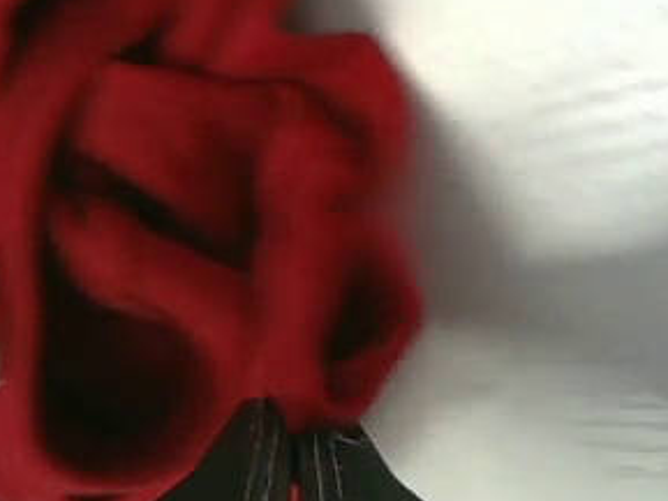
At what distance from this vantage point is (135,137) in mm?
151

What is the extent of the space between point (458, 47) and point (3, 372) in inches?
4.01

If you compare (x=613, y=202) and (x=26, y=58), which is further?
(x=26, y=58)

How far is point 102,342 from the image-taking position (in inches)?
6.60

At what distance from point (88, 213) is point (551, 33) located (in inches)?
3.25

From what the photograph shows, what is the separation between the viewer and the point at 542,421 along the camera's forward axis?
149mm

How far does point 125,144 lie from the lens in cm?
15.2

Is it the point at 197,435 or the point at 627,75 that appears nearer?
the point at 627,75

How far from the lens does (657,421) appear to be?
0.14 metres

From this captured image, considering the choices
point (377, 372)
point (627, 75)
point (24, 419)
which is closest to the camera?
point (627, 75)

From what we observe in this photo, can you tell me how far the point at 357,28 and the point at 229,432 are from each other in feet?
0.23

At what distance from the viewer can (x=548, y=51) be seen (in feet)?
0.41

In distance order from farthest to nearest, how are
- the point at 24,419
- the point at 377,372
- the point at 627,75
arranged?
the point at 24,419 → the point at 377,372 → the point at 627,75

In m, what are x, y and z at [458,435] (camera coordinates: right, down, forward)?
(0.022, 0.033, 0.164)

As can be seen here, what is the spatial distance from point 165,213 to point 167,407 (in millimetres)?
37

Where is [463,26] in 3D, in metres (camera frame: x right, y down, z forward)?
(0.019, -0.033, 0.133)

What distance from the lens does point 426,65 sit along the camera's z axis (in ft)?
0.46

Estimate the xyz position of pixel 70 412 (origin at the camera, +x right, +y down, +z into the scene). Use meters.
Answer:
(-0.051, 0.031, 0.173)

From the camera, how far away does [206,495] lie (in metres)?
0.09

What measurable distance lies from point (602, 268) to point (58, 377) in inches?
4.01

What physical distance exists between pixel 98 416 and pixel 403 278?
67mm

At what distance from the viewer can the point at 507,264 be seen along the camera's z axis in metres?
0.14

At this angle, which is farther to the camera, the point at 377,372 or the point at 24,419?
the point at 24,419
